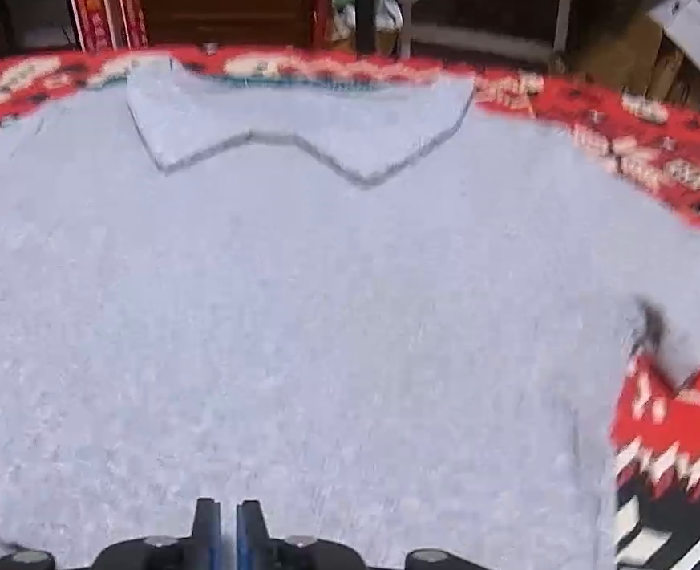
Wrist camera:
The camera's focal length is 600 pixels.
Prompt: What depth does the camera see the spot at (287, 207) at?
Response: Approximately 0.330 m.

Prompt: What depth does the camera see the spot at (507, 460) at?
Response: Approximately 0.210 m.

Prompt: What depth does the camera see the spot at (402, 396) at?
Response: Approximately 0.231 m.

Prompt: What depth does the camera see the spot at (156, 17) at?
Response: Approximately 1.481 m.

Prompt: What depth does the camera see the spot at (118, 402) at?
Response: Approximately 0.220 m.

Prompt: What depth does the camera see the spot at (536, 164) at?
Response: Approximately 0.384 m.

